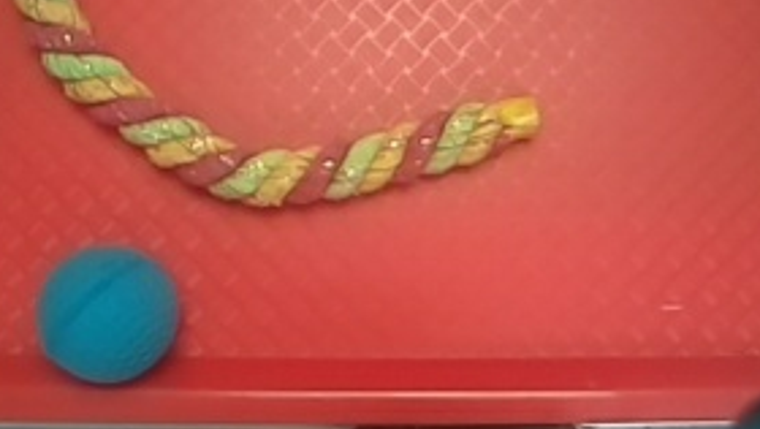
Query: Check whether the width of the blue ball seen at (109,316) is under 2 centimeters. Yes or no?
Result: No.
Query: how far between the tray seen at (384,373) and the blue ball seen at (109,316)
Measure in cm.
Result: Roughly 8.3 centimeters.
